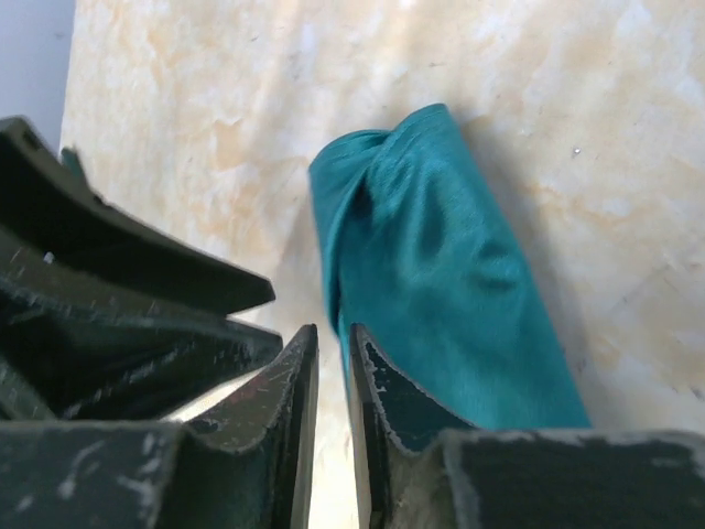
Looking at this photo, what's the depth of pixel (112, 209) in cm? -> 19 cm
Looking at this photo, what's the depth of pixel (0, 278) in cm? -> 13 cm
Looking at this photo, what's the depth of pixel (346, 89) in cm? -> 20 cm
